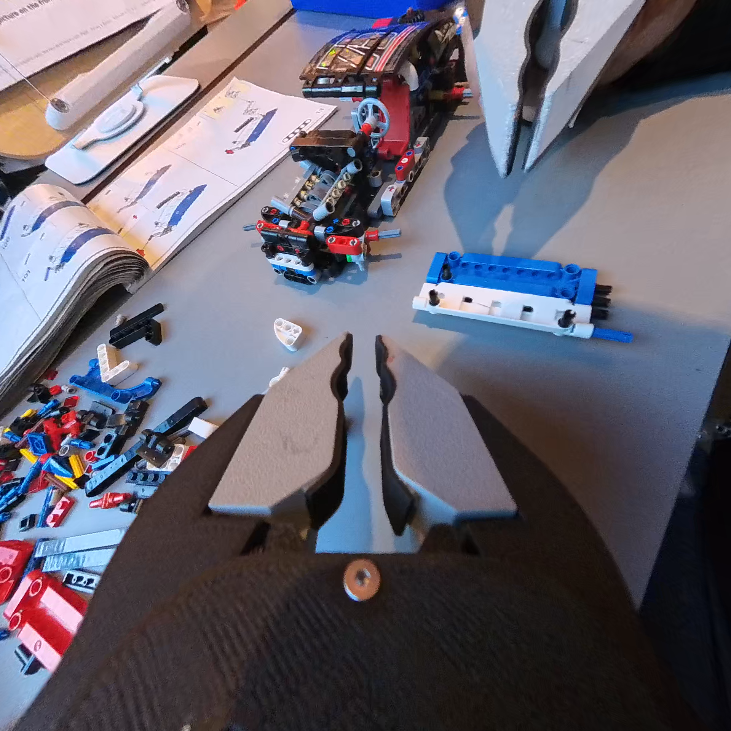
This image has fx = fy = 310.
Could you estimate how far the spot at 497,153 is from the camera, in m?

0.142 m

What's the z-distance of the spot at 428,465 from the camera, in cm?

7.3 cm

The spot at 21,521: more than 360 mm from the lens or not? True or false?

False

